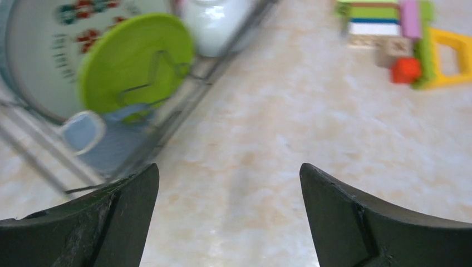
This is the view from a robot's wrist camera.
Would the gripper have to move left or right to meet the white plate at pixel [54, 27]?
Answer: left
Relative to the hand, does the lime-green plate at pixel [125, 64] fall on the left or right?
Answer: left
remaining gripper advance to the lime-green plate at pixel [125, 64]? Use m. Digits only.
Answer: 0.143
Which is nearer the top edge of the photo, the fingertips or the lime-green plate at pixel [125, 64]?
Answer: the lime-green plate at pixel [125, 64]
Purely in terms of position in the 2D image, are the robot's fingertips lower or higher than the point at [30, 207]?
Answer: higher
